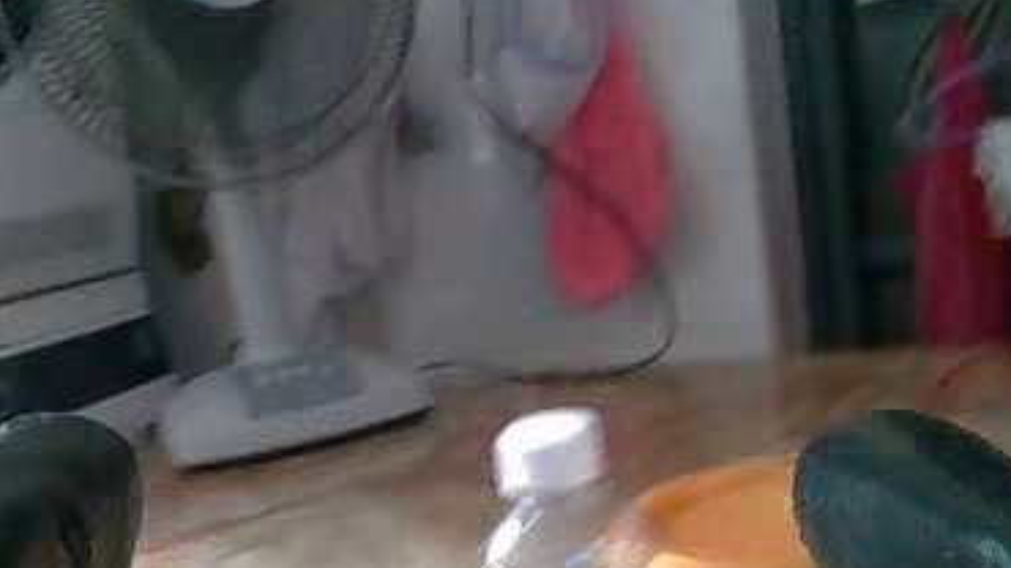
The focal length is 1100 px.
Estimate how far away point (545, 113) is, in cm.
101.7
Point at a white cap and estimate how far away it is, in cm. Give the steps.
Location: (545, 451)
Edge pixels: (496, 460), (601, 444)
Span in the image = sqrt((601 - 496)^2 + (460 - 444)^2) = 106 px
Actual span: about 3.2 cm
Distance from the camera = focal length * actual span / span in the image = 1100 * 3.2 / 106 = 33.2 cm
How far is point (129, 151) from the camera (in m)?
0.869
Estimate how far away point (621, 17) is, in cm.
100.4
